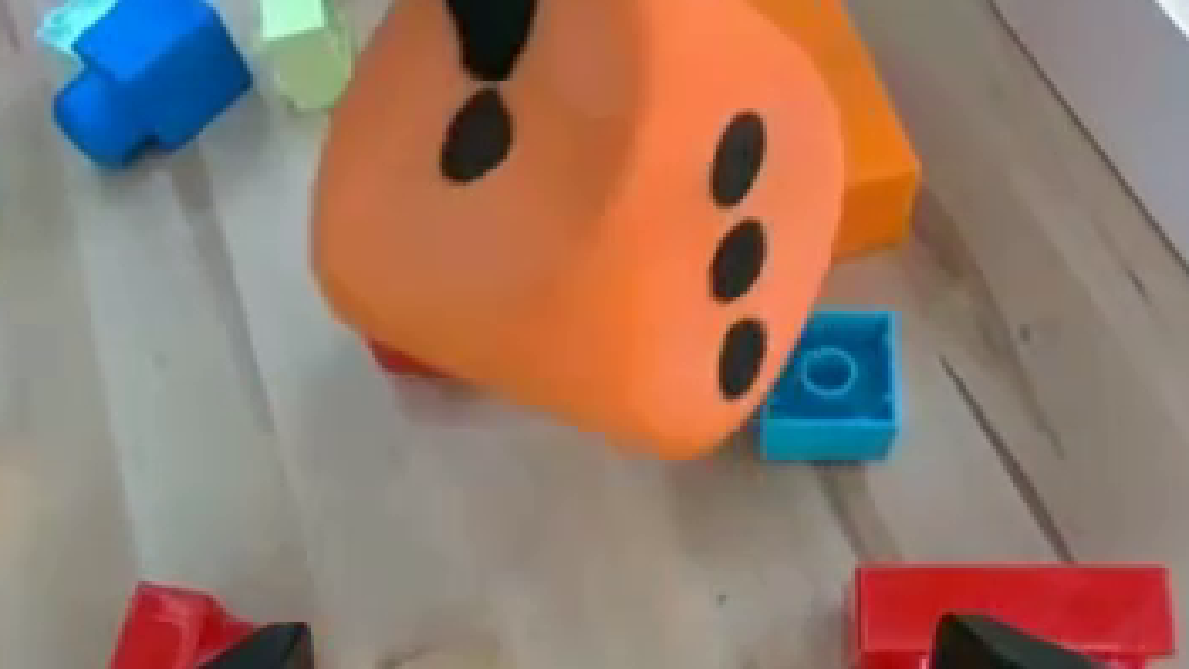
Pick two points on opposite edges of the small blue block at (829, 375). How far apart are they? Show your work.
True size ≈ 3.8 cm
Opposite edges: (829, 309), (829, 461)
Apparent size = 461 - 309 = 152 px
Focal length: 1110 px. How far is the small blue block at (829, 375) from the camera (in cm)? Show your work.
Distance = focal length * true size / apparent size = 1110 * 3.8 / 152 = 27.8 cm
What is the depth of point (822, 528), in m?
0.275
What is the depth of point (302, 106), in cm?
35.6
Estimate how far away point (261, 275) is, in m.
0.335
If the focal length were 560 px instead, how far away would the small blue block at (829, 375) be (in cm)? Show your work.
Distance = focal length * true size / apparent size = 560 * 3.8 / 152 = 14.0 cm
